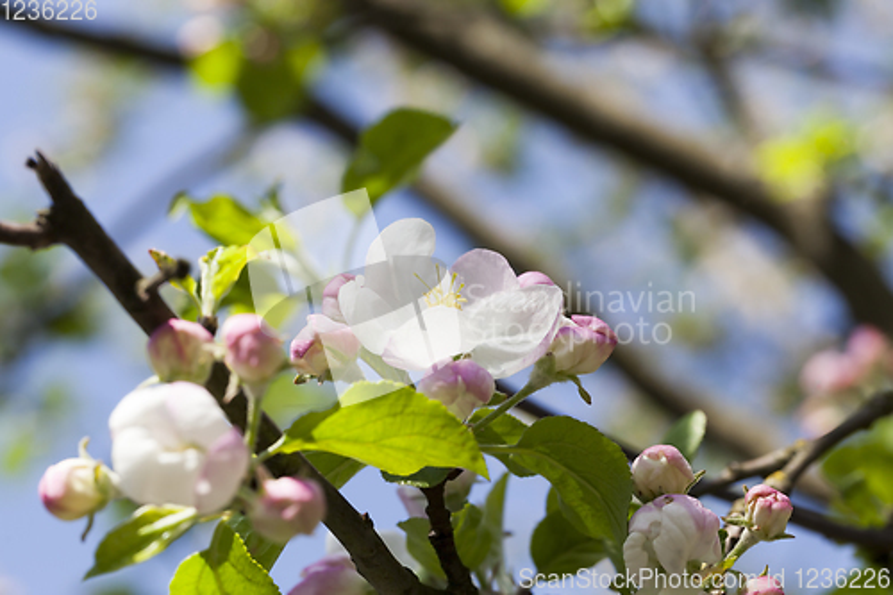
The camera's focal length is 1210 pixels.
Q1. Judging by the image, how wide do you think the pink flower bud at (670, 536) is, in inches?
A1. 0.8 inches

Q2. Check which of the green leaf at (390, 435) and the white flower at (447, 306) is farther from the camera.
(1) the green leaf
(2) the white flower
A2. 2

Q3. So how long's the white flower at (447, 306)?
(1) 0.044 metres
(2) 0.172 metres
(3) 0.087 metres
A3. 1

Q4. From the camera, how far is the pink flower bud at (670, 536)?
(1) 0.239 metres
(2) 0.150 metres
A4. 1

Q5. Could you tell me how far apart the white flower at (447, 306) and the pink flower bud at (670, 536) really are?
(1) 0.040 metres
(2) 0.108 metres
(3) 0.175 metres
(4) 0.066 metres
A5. 4

